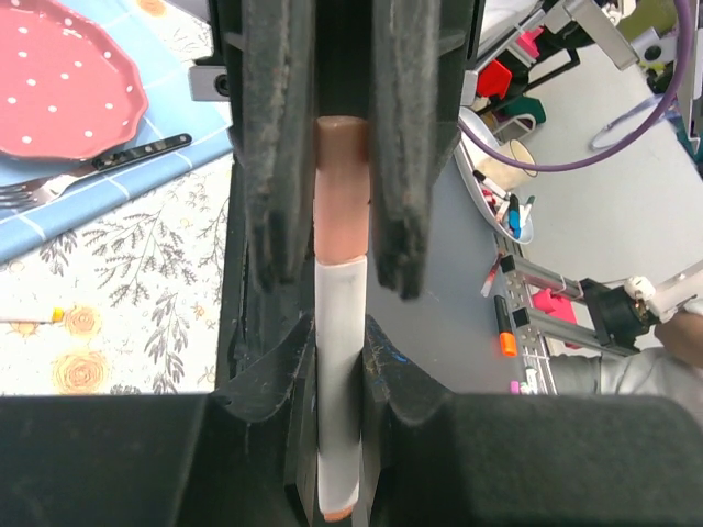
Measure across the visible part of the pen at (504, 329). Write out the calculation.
Physical size ≈ 10.7 cm
Edges: (498, 295), (510, 356)
Size in pixels = √((510 − 498)² + (356 − 295)²) = 62 px
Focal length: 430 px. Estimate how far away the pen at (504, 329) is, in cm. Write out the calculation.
Depth = focal length × physical size ÷ size in pixels = 430 × 10.7 ÷ 62 = 74.2 cm
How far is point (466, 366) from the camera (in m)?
0.62
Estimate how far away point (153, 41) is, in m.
0.49
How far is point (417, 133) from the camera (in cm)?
4.8
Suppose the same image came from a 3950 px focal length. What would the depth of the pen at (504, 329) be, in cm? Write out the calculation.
Depth = focal length × physical size ÷ size in pixels = 3950 × 10.7 ÷ 62 = 681.7 cm
